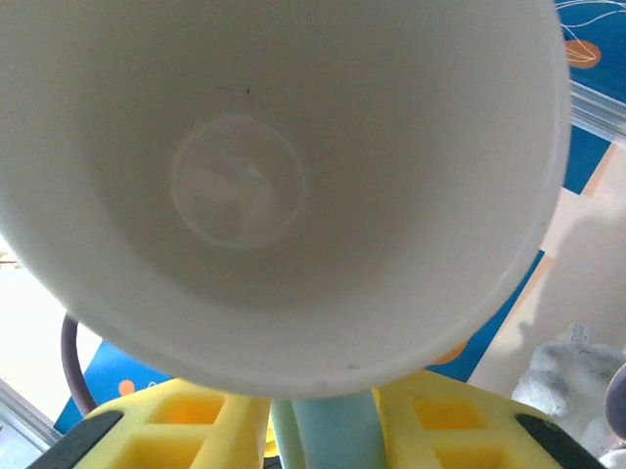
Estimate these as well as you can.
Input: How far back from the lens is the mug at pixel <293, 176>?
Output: 12.5 centimeters
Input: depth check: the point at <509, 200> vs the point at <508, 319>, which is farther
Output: The point at <508, 319>
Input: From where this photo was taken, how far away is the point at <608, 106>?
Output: 59.5 centimeters
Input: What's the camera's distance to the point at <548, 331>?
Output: 61.5 centimeters
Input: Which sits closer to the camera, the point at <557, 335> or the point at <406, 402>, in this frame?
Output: The point at <406, 402>
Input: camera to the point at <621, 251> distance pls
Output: 60.4 centimeters
